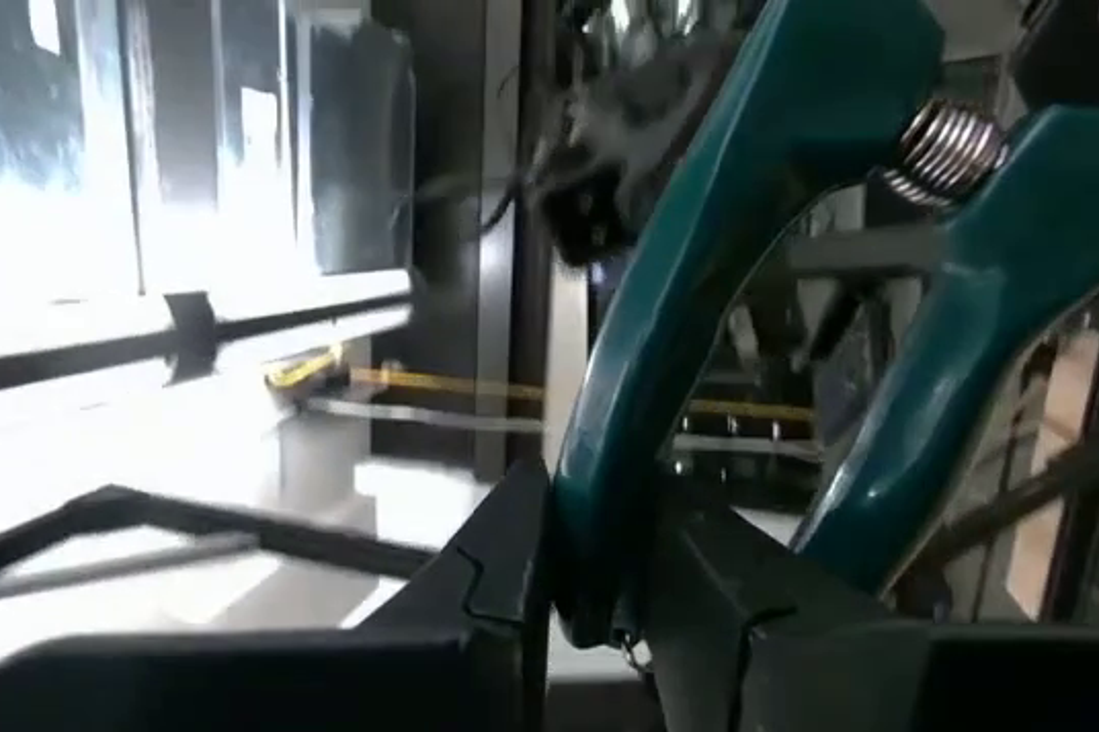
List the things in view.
Dark gripper jaws, a teal-handled tool, a metal spring, a yellow strip and a bright, shiny surface are in view.

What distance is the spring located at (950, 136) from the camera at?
7.7 centimeters

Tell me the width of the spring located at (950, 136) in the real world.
1.1 centimeters

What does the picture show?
A dark gripper holds a hand tool with teal handles and a metal spring, in front of a blurry, brightly lit background.

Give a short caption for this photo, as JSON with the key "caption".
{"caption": "A gripper holding a teal-handled hand tool"}

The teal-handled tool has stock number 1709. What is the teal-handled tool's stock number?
1709

